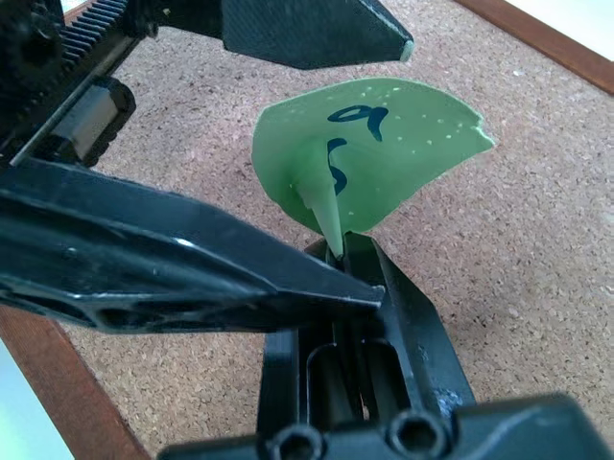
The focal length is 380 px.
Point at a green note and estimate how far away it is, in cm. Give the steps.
Location: (369, 144)
Endpoints: (276, 201), (433, 88)
Size in the image = √((433 − 276)² + (201 − 88)²) = 193 px
Physical size ≈ 4.9 cm
Depth = focal length × physical size ÷ size in the image = 380 × 4.9 ÷ 193 = 9.6 cm
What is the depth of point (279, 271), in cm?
6.4
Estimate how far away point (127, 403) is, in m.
0.140
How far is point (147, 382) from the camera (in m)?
0.142
